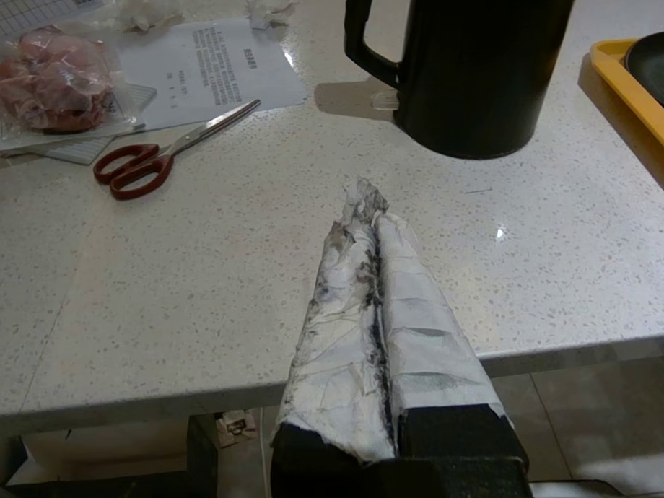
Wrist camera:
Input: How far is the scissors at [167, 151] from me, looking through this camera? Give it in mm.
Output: Roughly 438 mm
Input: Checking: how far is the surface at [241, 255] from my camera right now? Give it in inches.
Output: Roughly 14.4 in
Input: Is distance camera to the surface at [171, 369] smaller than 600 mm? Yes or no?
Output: Yes
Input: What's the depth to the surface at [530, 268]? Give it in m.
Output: Roughly 0.358 m
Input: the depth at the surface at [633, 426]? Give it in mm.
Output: Roughly 1112 mm
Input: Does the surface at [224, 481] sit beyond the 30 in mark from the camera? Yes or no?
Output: Yes
